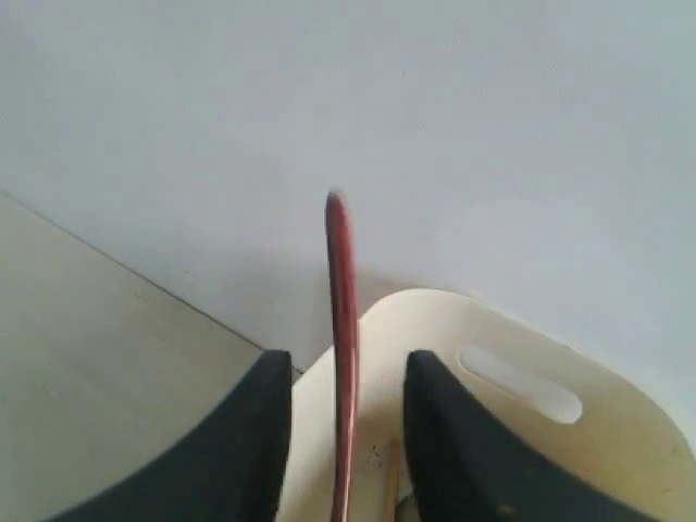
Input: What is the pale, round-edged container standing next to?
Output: It is next to a plain, whitish wall.
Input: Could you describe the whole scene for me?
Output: A cream container with a slot cut near its rim sits beside a plain, pale wall, with a few items inside it. A long, thin, dark red object stands upright in front of it, between two blurry black gripper fingers. A light beige surface fills the left side of the view.
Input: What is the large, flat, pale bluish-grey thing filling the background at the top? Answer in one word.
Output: Wall
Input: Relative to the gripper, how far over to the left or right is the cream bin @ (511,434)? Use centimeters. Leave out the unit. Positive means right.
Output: 2.4
